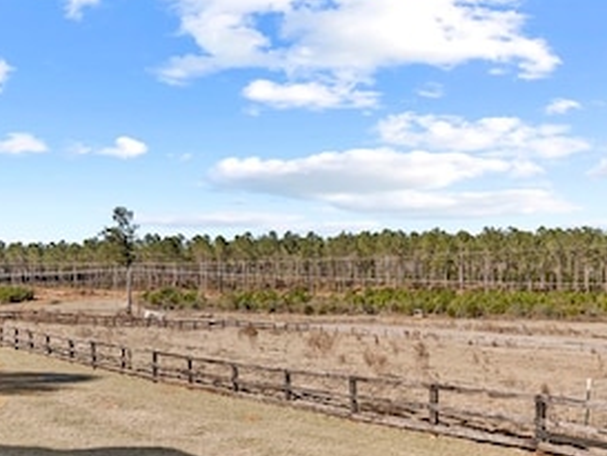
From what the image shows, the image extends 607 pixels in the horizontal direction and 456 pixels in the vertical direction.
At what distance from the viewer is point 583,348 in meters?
38.8

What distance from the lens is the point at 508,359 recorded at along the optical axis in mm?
33752

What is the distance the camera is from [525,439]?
13.7 m

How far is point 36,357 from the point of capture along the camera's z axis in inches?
1159

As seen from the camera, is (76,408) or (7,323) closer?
(76,408)

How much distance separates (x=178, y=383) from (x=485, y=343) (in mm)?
21770

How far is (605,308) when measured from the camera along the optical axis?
7410 centimetres

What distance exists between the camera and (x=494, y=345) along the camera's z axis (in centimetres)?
3892

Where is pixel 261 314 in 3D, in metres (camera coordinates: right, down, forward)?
(-4.04, 8.17, 73.65)

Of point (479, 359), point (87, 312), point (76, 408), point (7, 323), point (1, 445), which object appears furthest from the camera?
point (87, 312)

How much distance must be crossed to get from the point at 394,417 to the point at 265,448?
3.63 m

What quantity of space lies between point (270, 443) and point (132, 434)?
244cm

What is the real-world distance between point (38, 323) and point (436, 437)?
141 feet

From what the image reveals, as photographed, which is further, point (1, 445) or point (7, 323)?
point (7, 323)

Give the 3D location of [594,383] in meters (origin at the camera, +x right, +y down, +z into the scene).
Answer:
(8.93, 4.87, 25.29)

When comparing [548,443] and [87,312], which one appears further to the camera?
[87,312]

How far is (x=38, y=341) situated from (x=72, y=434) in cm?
2219

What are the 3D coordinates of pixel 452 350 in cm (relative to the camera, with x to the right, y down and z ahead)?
(678, 571, 3721)

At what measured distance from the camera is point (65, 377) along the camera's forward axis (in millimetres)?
22944

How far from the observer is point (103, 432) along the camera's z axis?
13729mm

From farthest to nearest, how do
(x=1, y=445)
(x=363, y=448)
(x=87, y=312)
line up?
(x=87, y=312) > (x=363, y=448) > (x=1, y=445)

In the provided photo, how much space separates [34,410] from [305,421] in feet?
18.3

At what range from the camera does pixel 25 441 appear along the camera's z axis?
12083 millimetres
